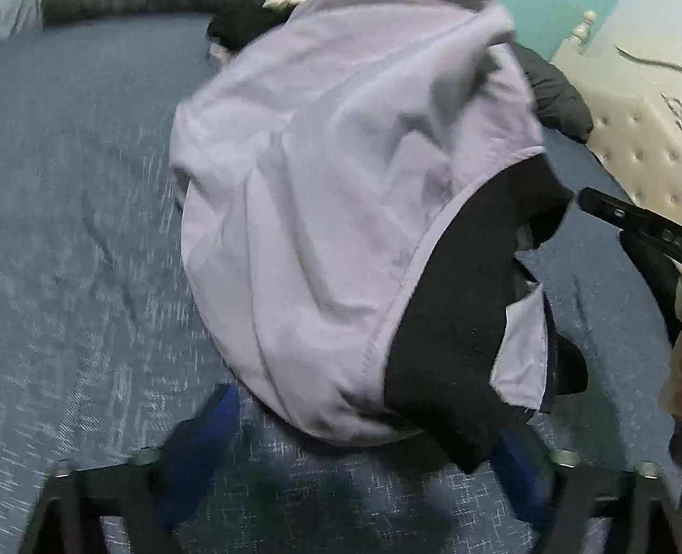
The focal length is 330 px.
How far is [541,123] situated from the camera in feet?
2.777

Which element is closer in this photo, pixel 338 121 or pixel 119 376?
pixel 338 121

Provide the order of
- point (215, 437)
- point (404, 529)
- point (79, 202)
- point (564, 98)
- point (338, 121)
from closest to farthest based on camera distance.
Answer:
point (215, 437), point (338, 121), point (404, 529), point (79, 202), point (564, 98)

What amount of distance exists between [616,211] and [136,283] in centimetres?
31.8

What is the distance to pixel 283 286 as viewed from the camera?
0.426 feet

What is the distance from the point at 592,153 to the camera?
2.862ft

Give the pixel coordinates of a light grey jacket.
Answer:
[343, 188]

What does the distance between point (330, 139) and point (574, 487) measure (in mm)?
137

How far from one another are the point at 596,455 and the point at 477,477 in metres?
0.164

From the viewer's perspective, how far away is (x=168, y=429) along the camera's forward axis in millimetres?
145

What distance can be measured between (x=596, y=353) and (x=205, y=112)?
18.37 inches

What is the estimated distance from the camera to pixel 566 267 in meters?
0.391

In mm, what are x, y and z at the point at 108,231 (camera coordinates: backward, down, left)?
(-193, -35, 168)

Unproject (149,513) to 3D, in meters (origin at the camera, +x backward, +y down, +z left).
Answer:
(-0.044, 0.046, 0.039)

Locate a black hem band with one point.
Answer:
(455,295)

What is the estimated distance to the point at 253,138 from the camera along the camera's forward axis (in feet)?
0.568

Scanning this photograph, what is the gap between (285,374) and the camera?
125 mm

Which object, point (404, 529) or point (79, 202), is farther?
point (79, 202)

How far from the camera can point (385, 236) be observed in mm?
124
